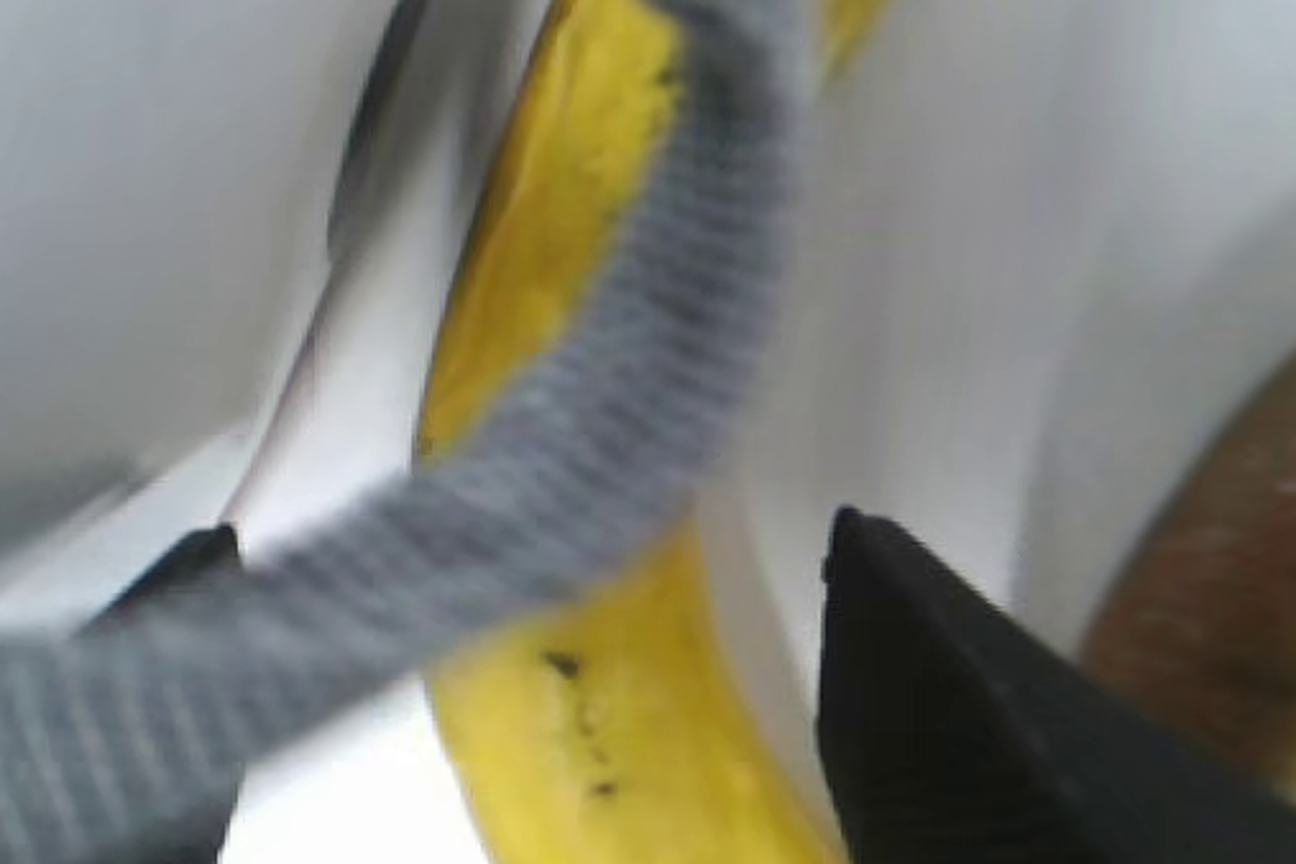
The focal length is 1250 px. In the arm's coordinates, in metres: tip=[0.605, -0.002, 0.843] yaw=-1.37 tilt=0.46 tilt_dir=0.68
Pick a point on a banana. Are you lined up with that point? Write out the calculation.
Banana: pixel (612, 803)
Going straight down, the gripper lands at: (612, 516)
Gap right in the image ≈ 0.003 m
Gap up in the image ≈ -0.029 m
Image right, in the arm's axes = (cos(yaw), sin(yaw)) = (cos(-1.37), sin(-1.37)) = (0.199, -0.980)
Image up, in the arm's axes = (-sin(yaw), cos(yaw)) = (0.980, 0.199)
Move = gap right * image right + gap up * image up = 0.003 * (0.199, -0.980) + (-0.029) * (0.980, 0.199) = (-0.028, -0.009) m
Target = tip + move = (0.605, -0.002) + (-0.028, -0.009) = (0.577, -0.011) m
Length of the move = sqrt((-0.028)^2 + (-0.009)^2) = 0.029 m
Lined up (within 0.02 m)? 0.029 >= 0.02, so no
